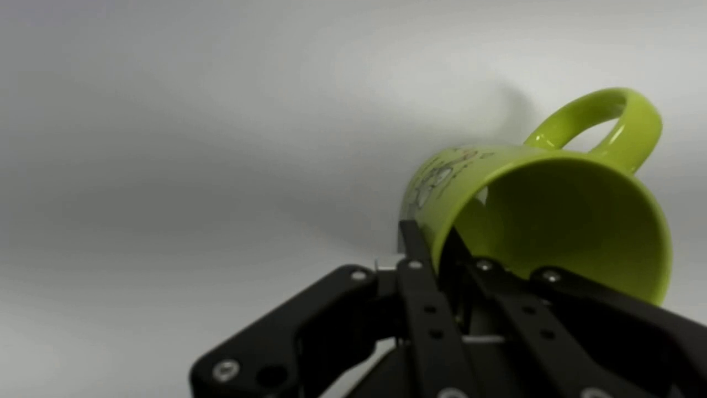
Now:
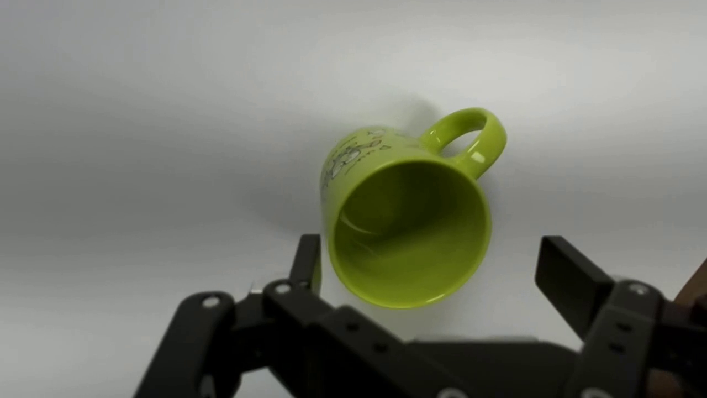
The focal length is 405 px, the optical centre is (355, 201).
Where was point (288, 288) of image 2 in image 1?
on the gripper
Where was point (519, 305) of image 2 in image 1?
hidden
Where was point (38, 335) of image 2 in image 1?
[71, 344]
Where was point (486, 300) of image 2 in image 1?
hidden
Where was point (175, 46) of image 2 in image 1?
[273, 24]
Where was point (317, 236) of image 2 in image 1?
on the gripper
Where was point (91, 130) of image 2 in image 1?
[165, 114]
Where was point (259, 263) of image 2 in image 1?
hidden
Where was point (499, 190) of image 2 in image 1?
hidden
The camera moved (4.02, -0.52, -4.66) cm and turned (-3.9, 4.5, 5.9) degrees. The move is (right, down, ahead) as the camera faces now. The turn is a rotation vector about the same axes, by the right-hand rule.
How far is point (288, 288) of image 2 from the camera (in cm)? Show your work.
Match in image 1: it moves with the camera, so can't triangulate
Depth by eye ≈ 11.5 cm
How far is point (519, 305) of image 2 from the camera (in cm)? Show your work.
Match in image 1: hidden, so can't triangulate
Depth by eye ≈ 35.2 cm
